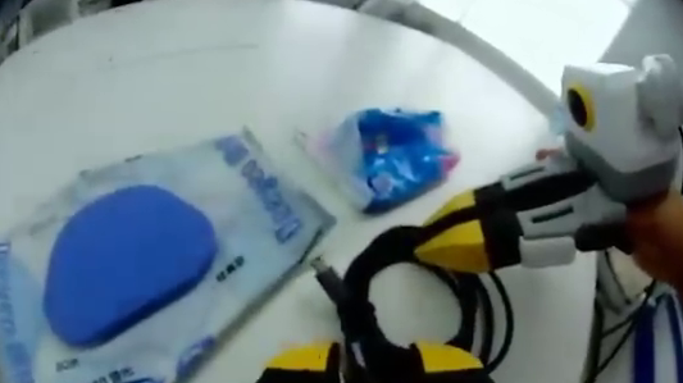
I'd like to know the width of the blue plastic packet. Round it. Answer: about 3 in
